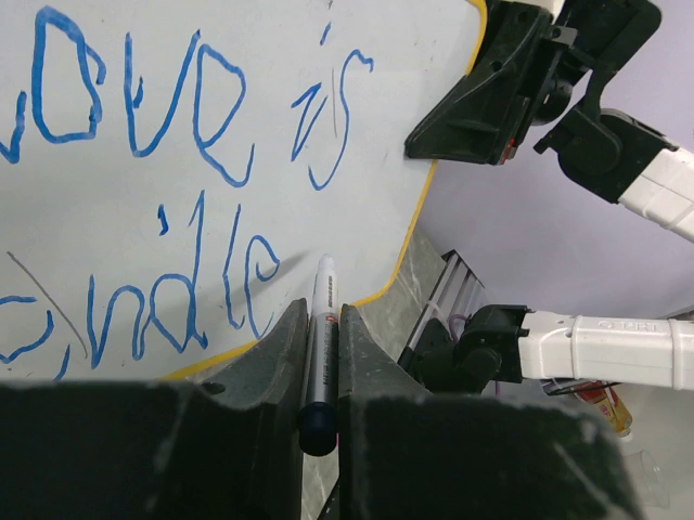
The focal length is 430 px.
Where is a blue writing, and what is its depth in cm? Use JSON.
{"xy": [39, 27], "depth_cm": 11.2}
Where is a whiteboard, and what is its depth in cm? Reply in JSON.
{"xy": [198, 146], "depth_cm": 16.2}
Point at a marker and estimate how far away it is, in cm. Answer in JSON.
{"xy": [319, 405], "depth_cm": 9.3}
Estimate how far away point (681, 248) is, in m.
0.610
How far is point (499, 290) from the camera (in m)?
0.779
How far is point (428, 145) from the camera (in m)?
0.268
